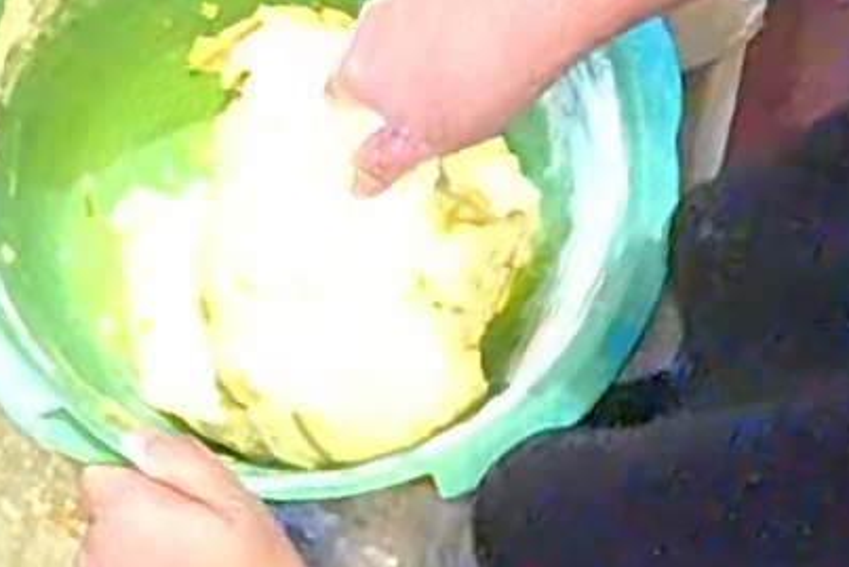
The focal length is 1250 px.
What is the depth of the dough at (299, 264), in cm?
54.2
